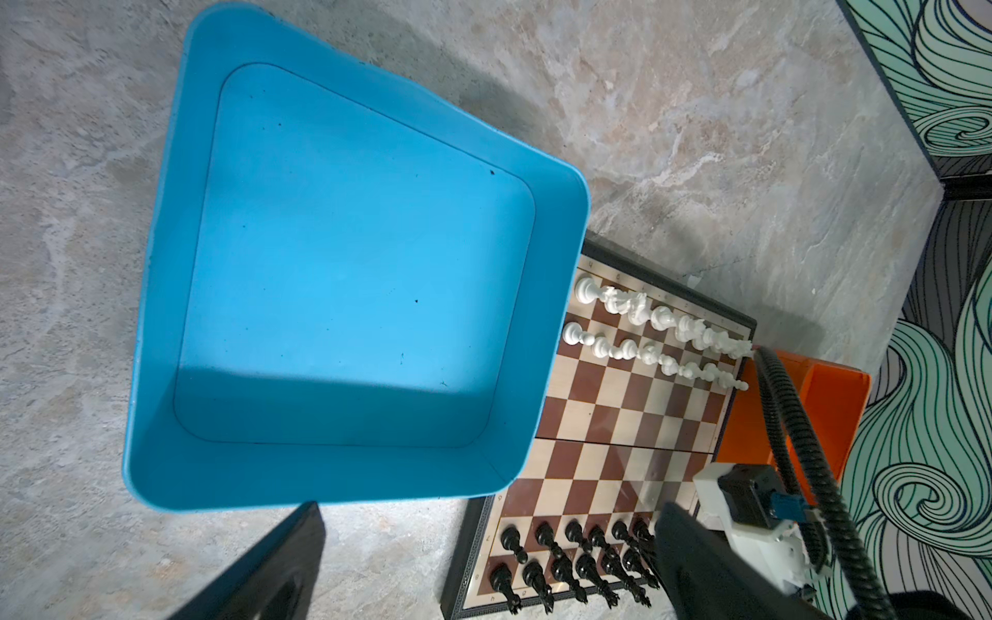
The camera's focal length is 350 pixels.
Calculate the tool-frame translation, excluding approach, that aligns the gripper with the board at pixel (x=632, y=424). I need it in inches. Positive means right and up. 5.2, -5.3
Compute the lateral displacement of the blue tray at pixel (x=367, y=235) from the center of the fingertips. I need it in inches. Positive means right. -2.7
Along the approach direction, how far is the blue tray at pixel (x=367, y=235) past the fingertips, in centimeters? 14.0
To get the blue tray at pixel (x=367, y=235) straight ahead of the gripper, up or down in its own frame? up
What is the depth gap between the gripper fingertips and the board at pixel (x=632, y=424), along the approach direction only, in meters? 0.179
